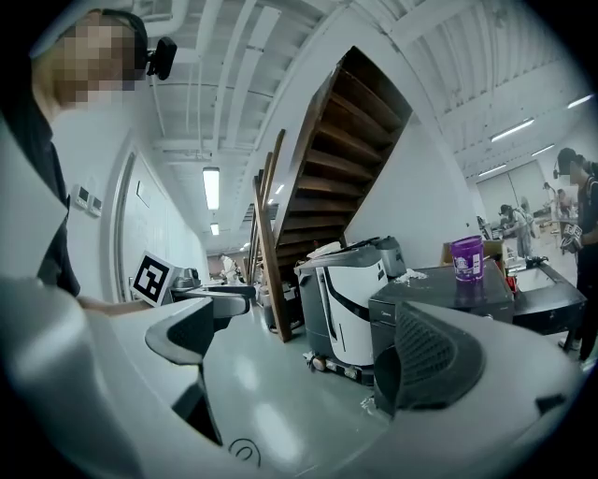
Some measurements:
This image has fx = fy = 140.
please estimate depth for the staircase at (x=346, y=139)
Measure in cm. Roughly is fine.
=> Roughly 119 centimeters from the viewpoint.
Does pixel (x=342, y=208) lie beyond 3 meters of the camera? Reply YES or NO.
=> NO.
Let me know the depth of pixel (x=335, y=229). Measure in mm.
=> 2415 millimeters or so.
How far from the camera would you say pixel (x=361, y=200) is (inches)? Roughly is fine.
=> 79 inches.
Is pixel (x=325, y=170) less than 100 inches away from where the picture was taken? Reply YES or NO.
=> YES.
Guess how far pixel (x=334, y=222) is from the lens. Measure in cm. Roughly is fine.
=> Its depth is about 214 centimeters.
